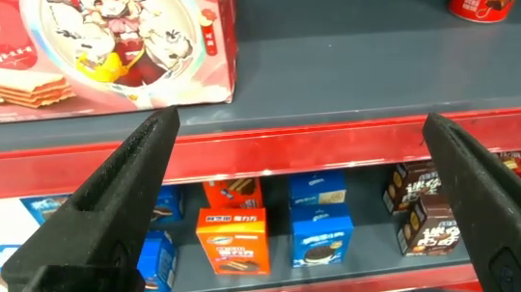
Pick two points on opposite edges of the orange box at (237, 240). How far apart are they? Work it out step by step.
True size ≈ 10.3 cm
Endpoints: (199, 240), (267, 240)
Size in pixels = 267 − 199 = 68 px
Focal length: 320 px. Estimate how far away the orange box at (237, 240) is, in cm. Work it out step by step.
Depth = focal length × true size / size in pixels = 320 × 10.3 / 68 = 48.5 cm
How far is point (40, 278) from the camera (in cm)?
5.9
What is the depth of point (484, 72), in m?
0.302
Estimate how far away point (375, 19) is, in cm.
37.4
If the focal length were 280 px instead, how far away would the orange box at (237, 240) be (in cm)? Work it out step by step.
Depth = focal length × true size / size in pixels = 280 × 10.3 / 68 = 42.4 cm
